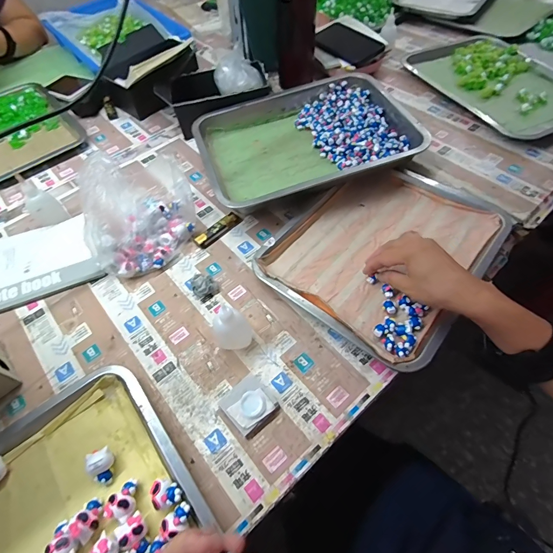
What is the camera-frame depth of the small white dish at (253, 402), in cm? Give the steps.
Edge pixels: (253, 390), (253, 419)
Actual size across the view: about 3.1 cm
Size in pixels = 419 - 390 = 29 px
Focal length: about 340 px
Distance = focal length * actual size / size in pixels = 340 * 3.1 / 29 = 36.3 cm
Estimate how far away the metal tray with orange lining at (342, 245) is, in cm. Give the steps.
Edge pixels: (265, 243), (437, 350)
Actual size across the view: about 28.8 cm
Size in pixels = sqrt((437 - 265)^2 + (350 - 243)^2) = 203 px
Distance = focal length * actual size / size in pixels = 340 * 28.8 / 203 = 48.2 cm
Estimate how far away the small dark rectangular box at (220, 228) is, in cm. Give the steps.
Edge pixels: (197, 245), (238, 215)
Actual size across the view: about 7.9 cm
Size in pixels = sqrt((238 - 197)^2 + (245 - 215)^2) = 51 px
Distance = focal length * actual size / size in pixels = 340 * 7.9 / 51 = 52.7 cm
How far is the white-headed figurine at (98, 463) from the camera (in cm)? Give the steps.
Edge pixels: (104, 446), (104, 485)
Actual size across the view: about 4.0 cm
Size in pixels = 485 - 446 = 39 px
Distance = focal length * actual size / size in pixels = 340 * 4.0 / 39 = 34.9 cm
